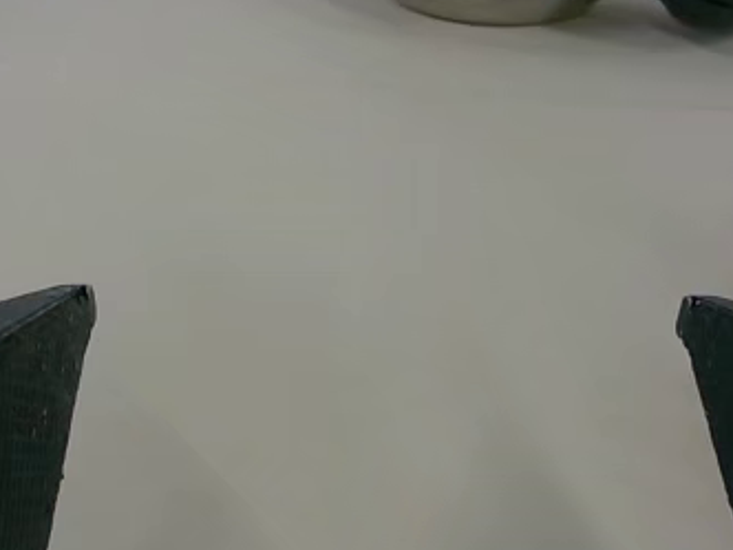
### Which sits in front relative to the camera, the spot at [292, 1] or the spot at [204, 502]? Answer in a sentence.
Of the spot at [292, 1] and the spot at [204, 502], the lower depth value goes to the spot at [204, 502].

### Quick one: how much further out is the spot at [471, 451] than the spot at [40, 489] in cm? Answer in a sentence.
The depth gap between the spot at [40, 489] and the farther spot at [471, 451] is 8.5 centimeters.

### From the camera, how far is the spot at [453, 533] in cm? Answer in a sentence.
From where the picture was taken, the spot at [453, 533] is about 15.3 centimeters away.

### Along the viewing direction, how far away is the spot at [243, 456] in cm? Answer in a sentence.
The spot at [243, 456] appears at a camera distance of 16.2 centimeters.

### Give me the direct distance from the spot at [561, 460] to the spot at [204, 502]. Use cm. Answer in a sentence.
The straight-line distance between the spot at [561, 460] and the spot at [204, 502] is 6.8 centimeters.

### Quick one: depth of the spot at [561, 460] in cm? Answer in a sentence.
By my estimate, the spot at [561, 460] is 16.8 centimeters from the camera.

